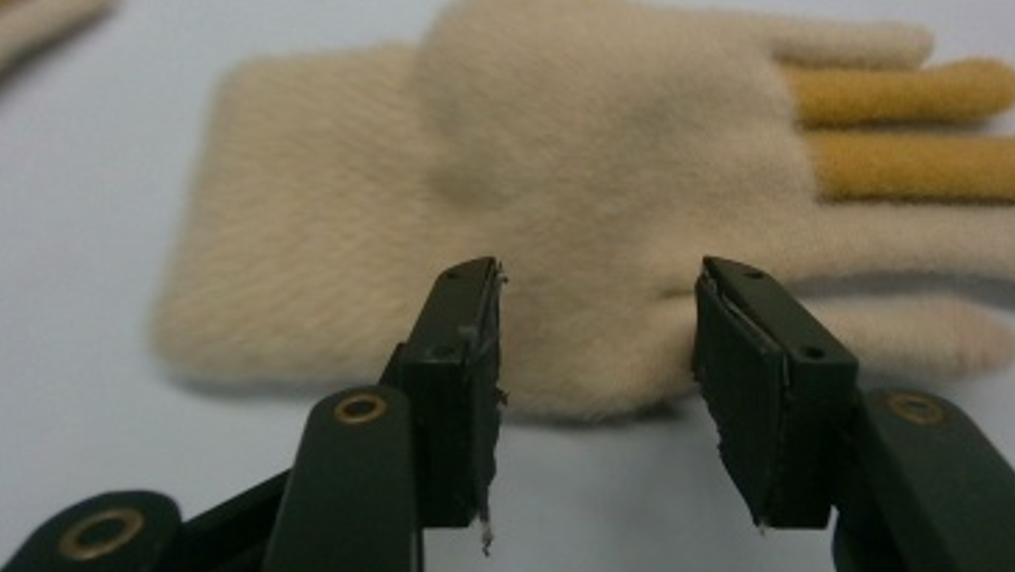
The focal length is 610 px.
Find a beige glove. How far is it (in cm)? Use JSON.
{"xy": [575, 143], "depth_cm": 12.0}
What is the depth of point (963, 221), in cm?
13.3
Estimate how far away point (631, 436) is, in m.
0.122
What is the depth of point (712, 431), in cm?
12.1
